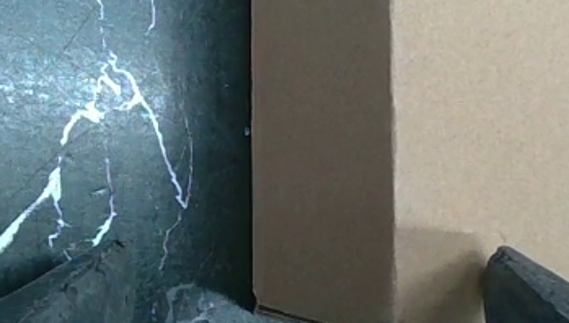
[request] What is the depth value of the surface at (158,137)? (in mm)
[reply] 178 mm
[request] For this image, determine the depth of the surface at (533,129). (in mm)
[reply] 157 mm
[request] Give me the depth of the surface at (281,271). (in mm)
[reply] 172 mm
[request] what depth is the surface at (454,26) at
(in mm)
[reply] 147 mm
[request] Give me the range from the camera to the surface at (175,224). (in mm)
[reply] 179 mm
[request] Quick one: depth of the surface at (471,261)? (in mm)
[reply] 147 mm
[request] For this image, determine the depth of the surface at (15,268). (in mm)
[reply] 159 mm
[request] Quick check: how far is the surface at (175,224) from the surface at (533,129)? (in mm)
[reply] 90 mm
